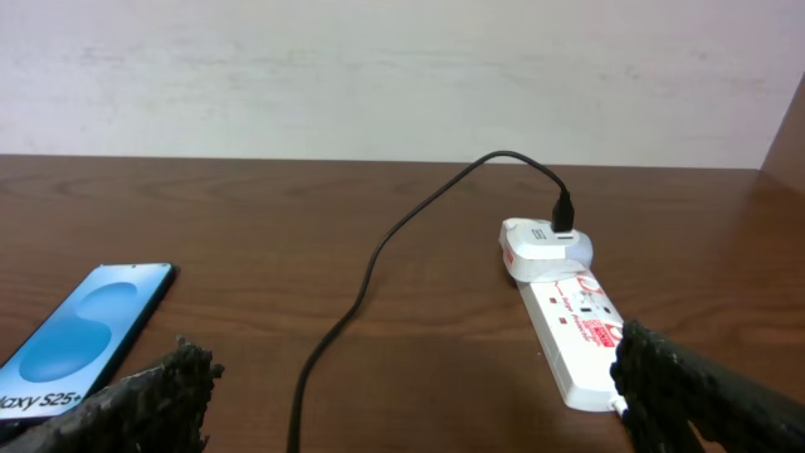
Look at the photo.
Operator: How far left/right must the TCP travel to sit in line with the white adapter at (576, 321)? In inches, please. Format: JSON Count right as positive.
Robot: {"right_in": 5.1}
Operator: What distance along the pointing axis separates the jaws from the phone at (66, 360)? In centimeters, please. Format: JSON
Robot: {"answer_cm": 14.5}
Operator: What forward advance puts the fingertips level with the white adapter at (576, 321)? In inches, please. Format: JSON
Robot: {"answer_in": 6.8}
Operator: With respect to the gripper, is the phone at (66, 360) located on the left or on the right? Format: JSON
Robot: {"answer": "left"}
